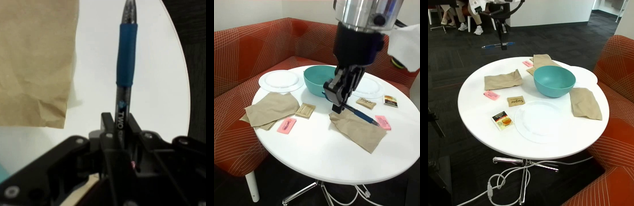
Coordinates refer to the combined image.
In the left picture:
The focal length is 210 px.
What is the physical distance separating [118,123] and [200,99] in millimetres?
1163

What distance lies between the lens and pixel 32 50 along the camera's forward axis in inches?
9.53

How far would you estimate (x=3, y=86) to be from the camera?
0.821 feet

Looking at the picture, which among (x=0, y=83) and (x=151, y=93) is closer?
(x=0, y=83)

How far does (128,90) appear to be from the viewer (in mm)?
150

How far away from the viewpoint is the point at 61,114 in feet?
0.879

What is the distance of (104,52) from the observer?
26.1 centimetres

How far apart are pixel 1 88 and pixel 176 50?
0.226 m

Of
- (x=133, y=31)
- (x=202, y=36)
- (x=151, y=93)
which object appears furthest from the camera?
(x=202, y=36)

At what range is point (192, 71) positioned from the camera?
1.137 meters

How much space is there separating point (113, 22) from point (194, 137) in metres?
1.199

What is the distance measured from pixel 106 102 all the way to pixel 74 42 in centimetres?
9.1

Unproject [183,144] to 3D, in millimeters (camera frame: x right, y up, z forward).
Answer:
(44, -23, 123)

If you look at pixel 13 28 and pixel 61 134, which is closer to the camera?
pixel 13 28

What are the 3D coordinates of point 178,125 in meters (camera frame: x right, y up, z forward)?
(0.108, -0.032, 0.320)

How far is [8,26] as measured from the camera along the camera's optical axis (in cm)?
22.9

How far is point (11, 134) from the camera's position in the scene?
0.940 feet
